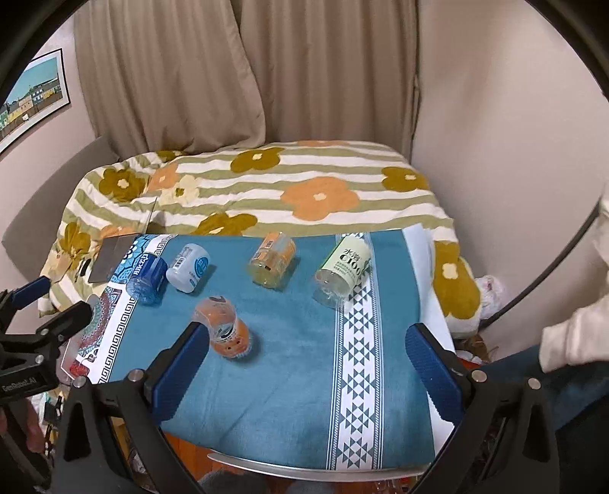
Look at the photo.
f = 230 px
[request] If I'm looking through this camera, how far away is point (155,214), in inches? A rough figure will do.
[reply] 34 inches
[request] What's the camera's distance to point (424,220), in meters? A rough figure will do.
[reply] 0.68 meters
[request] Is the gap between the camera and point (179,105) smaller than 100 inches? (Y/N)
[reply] Y
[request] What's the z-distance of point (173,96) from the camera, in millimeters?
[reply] 1037 millimeters
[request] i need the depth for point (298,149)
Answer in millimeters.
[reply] 1102 millimeters
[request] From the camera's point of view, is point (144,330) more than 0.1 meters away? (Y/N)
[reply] Y
